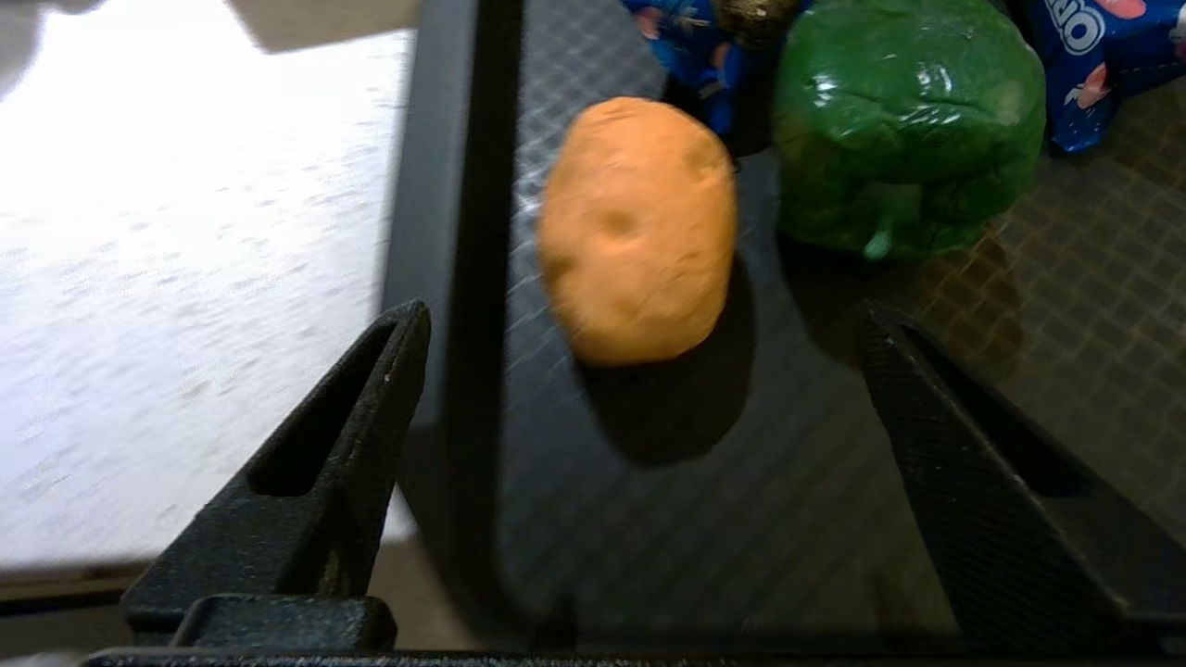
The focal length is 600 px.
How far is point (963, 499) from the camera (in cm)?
8.7
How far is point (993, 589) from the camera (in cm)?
8.0
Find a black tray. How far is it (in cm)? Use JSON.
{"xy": [649, 519], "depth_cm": 19.0}
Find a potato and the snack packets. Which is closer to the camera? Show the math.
Potato: at (638, 231), depth ≈ 16.3 cm
Snack packets: at (1103, 56), depth ≈ 19.9 cm
Compare the depths: 16.3 < 19.9
Answer: potato
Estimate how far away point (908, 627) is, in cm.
17.5
